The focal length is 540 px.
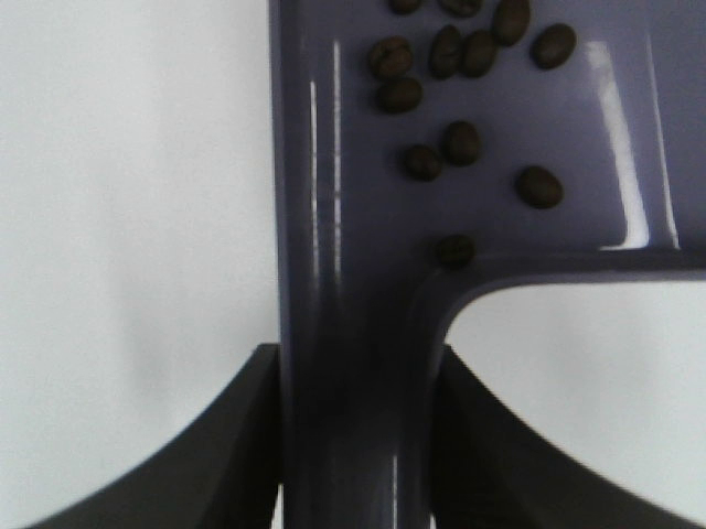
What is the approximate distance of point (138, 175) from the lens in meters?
0.180

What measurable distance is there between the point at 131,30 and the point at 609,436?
209mm

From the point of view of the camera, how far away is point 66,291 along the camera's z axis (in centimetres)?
18.0

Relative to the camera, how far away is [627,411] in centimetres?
18.6

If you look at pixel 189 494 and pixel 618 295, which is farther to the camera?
pixel 618 295

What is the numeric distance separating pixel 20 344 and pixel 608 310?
0.642 ft

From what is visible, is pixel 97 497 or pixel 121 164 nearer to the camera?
pixel 97 497

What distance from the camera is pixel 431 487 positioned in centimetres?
11.2

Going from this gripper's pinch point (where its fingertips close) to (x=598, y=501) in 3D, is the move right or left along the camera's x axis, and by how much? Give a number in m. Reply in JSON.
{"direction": "right", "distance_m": 0.029}

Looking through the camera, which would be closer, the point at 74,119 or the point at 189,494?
the point at 189,494

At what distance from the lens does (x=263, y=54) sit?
18.0cm

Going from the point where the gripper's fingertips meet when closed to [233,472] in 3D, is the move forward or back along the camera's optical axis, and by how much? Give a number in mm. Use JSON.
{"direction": "back", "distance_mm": 47}

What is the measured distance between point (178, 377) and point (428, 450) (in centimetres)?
10.1

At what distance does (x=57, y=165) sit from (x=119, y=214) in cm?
2.5

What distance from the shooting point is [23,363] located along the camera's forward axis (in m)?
0.180

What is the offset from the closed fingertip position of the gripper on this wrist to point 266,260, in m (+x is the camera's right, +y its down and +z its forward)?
(-0.028, -0.025, 0.061)

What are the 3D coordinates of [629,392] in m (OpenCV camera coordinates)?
(0.094, 0.052, 0.186)

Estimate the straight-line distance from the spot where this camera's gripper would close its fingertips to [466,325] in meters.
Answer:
0.074

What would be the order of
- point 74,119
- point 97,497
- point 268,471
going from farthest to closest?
point 74,119
point 268,471
point 97,497

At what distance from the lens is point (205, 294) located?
0.181 meters

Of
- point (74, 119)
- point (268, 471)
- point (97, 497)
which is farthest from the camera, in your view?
point (74, 119)

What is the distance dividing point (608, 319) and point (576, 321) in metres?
0.011

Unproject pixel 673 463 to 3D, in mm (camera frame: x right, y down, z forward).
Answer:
(110, 76, 187)

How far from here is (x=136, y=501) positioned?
64mm

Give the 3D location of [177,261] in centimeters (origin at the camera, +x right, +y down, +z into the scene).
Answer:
(-5.8, 0.7, 18.1)

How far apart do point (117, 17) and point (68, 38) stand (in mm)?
17

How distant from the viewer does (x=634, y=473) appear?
187 millimetres
